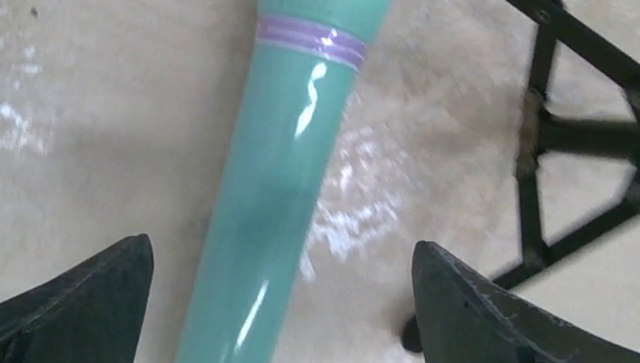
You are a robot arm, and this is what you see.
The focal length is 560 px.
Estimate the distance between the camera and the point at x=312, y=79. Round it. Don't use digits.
seventeen centimetres

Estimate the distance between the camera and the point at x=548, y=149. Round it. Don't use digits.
twenty-one centimetres

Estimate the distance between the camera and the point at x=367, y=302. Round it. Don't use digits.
twenty-three centimetres

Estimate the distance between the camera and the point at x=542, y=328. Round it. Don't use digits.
nine centimetres

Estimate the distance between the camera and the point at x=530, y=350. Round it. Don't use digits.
eight centimetres

